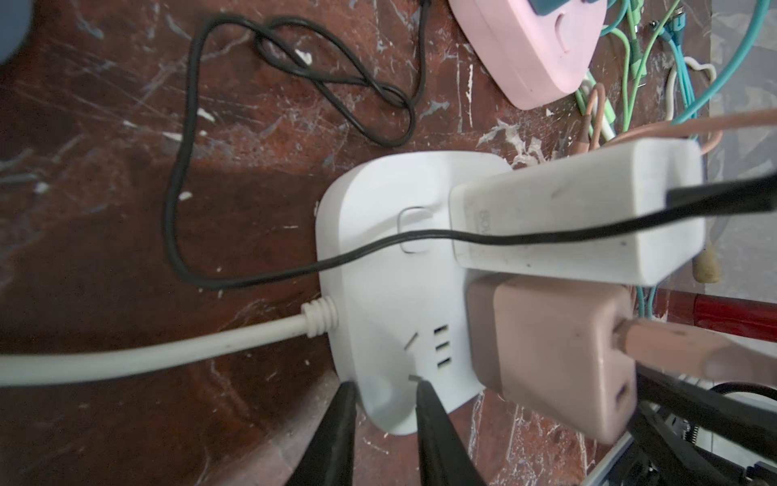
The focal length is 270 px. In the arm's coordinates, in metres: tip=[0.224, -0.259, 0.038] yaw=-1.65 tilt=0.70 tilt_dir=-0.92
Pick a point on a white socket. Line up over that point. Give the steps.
White socket: pixel (370, 311)
Where the gripper would land: (384, 399)
Gap right in the image ≈ -0.005 m
Gap up in the image ≈ 0.030 m
Image right, in the arm's axes = (cos(yaw), sin(yaw)) = (cos(-1.65), sin(-1.65)) = (-0.079, -0.997)
Image up, in the arm's axes = (-sin(yaw), cos(yaw)) = (0.997, -0.079)
Move = gap right * image right + gap up * image up = -0.005 * (-0.079, -0.997) + 0.030 * (0.997, -0.079) = (0.030, 0.003) m
New position = tip + move = (0.224, -0.259) + (0.030, 0.003) = (0.254, -0.256) m
Distance to move = sqrt(0.030^2 + 0.003^2) = 0.030 m
Lined up before moving (within 0.02 m)? 0.030 >= 0.02, so no
